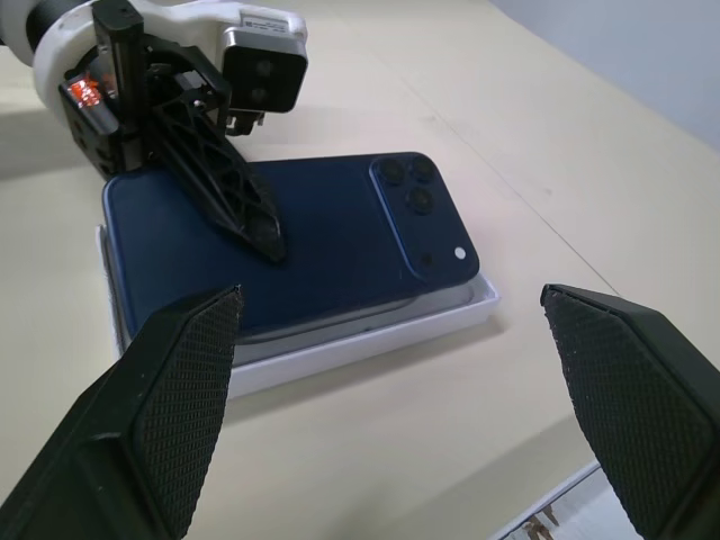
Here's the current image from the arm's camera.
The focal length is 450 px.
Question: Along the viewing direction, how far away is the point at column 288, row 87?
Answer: 21.5 cm

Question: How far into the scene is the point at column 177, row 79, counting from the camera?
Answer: 17.5 cm

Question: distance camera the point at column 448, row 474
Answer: 17.4 cm

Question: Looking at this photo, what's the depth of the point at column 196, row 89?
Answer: 17.4 cm

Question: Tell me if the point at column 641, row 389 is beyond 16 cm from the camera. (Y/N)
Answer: N

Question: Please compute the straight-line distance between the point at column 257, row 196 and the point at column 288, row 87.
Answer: 7.7 cm

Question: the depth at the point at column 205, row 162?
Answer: 16.3 cm

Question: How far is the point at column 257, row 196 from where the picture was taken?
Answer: 16.9 cm

